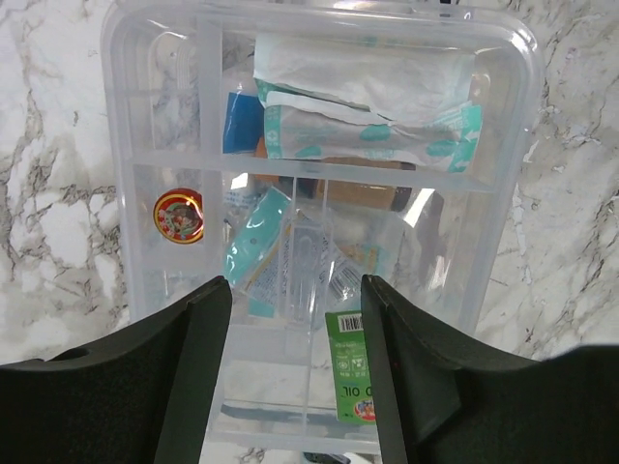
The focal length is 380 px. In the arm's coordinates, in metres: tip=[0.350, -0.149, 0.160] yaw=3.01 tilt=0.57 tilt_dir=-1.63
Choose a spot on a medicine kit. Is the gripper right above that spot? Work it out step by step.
Medicine kit: at (508, 127)
Where the gripper would land: (310, 204)
Error right in the picture ~ 0.082 m
Error up in the picture ~ 0.058 m
Picture right, in the arm's axes = (cos(yaw), sin(yaw)) = (cos(3.01), sin(3.01)) = (-0.991, 0.131)
Picture up, in the arm's axes = (-sin(yaw), cos(yaw)) = (-0.131, -0.991)
Move = error right * picture right + error up * picture up = 0.082 * (-0.991, 0.131) + 0.058 * (-0.131, -0.991) = (-0.089, -0.047) m
Target = tip + move = (0.350, -0.149) + (-0.089, -0.047) = (0.261, -0.196) m
Distance to move = sqrt((-0.089)**2 + (-0.047)**2) = 0.101 m
Lined up (within 0.02 m)? 0.101 >= 0.02, so no
